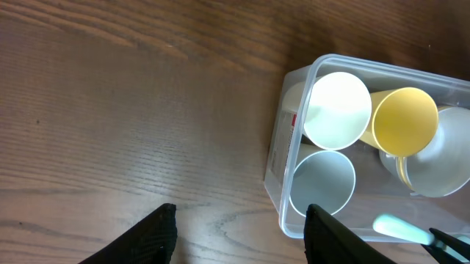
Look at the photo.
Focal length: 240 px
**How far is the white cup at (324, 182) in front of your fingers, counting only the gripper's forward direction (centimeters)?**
Approximately 16.3 centimeters.

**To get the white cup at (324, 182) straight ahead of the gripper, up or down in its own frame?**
To aim directly at the white cup at (324, 182), the end effector must shift, in its own frame, down.

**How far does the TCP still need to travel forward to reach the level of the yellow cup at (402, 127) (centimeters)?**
Approx. 17.8 centimeters.

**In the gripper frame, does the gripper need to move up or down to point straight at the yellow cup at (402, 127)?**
To aim directly at the yellow cup at (402, 127), the end effector must shift, in its own frame, down.

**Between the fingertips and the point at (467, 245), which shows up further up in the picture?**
The fingertips are further up in the picture.

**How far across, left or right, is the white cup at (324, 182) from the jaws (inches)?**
For the white cup at (324, 182): 4.2 inches to the right.

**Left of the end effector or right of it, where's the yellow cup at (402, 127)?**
Right for the yellow cup at (402, 127).

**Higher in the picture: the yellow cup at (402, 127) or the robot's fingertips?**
In the picture, the yellow cup at (402, 127) appears higher than the robot's fingertips.

